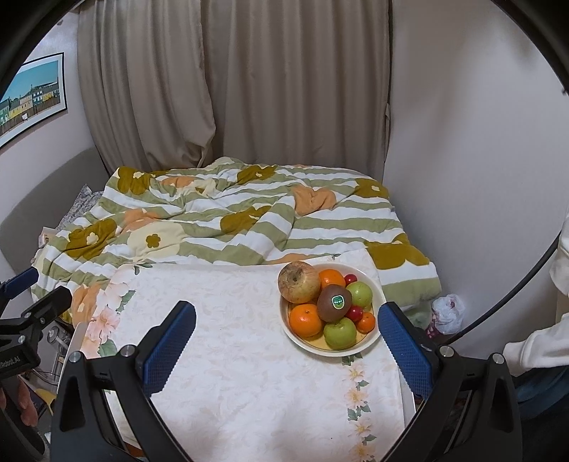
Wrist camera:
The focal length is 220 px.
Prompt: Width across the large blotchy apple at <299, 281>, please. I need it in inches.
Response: 2.7 inches wide.

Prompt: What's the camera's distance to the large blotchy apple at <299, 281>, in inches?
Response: Depth: 13.6 inches.

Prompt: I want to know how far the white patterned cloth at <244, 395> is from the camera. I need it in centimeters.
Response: Estimated at 27.5 centimeters.

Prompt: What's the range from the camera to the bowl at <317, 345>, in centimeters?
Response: It's 33.4 centimeters away.

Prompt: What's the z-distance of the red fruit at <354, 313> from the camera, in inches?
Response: Estimated at 13.0 inches.

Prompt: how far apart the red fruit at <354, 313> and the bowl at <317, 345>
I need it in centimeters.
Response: About 8.3 centimeters.

